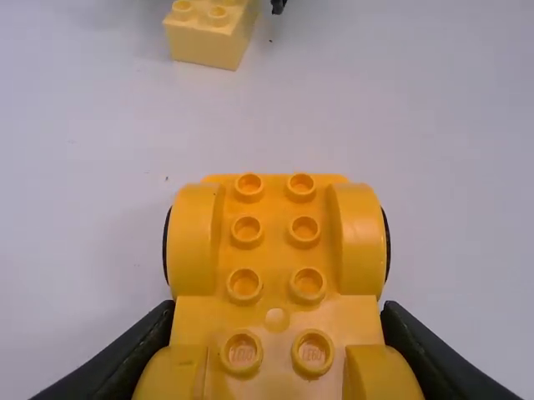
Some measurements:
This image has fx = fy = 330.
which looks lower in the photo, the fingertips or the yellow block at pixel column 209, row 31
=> The fingertips.
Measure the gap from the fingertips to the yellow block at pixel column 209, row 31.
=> 12.3 cm.
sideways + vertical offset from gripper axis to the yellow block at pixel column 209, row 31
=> 2.9 cm left, 7.8 cm up.
